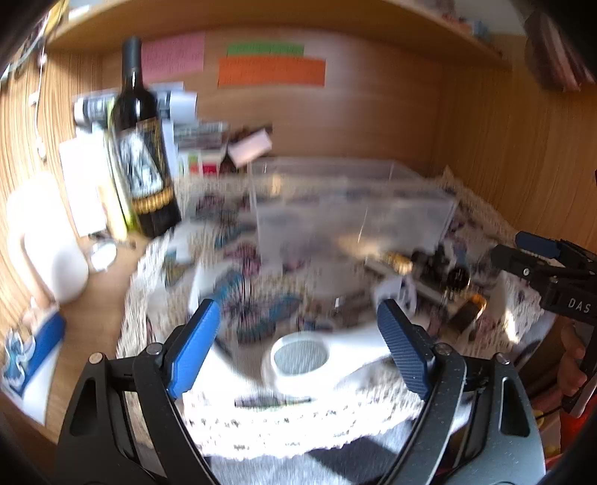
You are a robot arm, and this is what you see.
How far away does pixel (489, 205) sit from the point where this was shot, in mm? The camera is 345 mm from pixel (489, 205).
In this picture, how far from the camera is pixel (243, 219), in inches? Maybe 12.3 in.
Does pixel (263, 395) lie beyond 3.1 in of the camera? Yes.
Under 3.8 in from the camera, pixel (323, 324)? No.
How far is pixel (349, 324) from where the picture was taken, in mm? Close to 186 mm.
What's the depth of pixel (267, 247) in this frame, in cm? Close to 22.8 cm.
